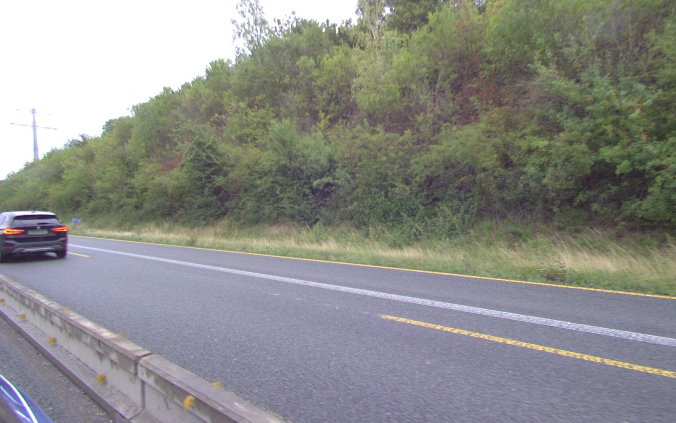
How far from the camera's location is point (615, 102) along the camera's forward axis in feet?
33.4

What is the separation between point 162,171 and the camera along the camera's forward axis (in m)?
31.2

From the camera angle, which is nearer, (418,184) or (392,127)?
(418,184)

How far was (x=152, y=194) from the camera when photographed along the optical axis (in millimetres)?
28035

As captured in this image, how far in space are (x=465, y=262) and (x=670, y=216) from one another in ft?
15.8

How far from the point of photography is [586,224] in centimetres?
1079

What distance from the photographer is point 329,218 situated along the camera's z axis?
17.1 metres

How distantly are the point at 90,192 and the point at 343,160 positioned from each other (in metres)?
31.8

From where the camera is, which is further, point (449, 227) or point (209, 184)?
point (209, 184)

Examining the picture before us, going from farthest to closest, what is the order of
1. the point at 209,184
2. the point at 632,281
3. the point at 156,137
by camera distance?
the point at 156,137
the point at 209,184
the point at 632,281

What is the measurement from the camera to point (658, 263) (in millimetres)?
8162

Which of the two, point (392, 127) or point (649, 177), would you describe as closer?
point (649, 177)

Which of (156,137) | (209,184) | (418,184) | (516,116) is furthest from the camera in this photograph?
(156,137)

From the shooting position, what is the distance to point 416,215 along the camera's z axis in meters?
14.1

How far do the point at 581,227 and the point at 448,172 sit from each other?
4334 mm

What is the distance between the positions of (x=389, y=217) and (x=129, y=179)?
2599cm

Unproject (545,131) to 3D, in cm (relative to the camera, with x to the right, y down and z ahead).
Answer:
(748, -280, 1440)

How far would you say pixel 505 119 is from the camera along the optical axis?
46.1 ft

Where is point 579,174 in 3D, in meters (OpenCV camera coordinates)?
(6.21, -0.93, 10.24)

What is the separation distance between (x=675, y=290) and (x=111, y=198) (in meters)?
36.3

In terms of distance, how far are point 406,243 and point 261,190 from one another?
8928 millimetres

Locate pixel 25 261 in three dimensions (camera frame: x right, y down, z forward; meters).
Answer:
(-8.20, 1.28, 10.83)

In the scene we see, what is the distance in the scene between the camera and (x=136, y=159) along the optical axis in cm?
3473
